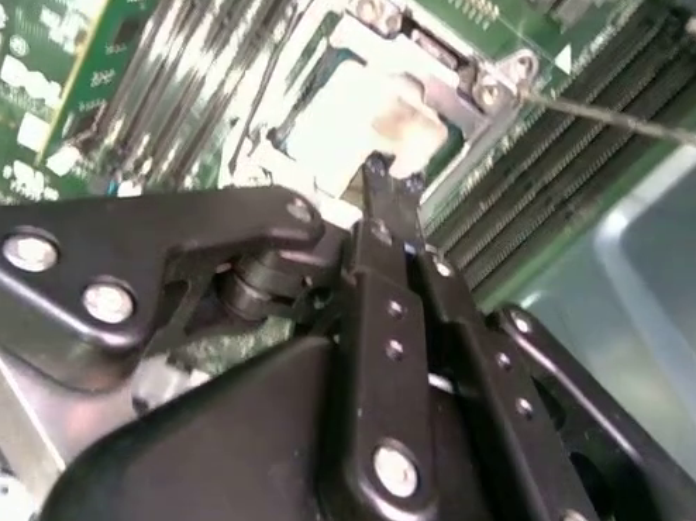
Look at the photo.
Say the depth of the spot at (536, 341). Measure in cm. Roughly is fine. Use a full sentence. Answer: In camera coordinates, the spot at (536, 341) has a depth of 11 cm.
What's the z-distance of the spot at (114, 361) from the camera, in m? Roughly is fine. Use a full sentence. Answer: Along the camera's viewing axis, the spot at (114, 361) is 0.07 m out.
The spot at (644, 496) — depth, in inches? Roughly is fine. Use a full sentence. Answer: From where the picture was taken, the spot at (644, 496) is about 3 in away.
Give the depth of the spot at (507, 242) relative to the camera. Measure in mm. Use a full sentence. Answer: The camera sees the spot at (507, 242) at a depth of 214 mm.
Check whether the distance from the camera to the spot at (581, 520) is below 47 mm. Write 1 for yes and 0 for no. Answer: 0
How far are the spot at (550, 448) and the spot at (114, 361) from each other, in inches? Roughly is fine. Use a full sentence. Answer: The distance of the spot at (550, 448) from the spot at (114, 361) is about 2 in.
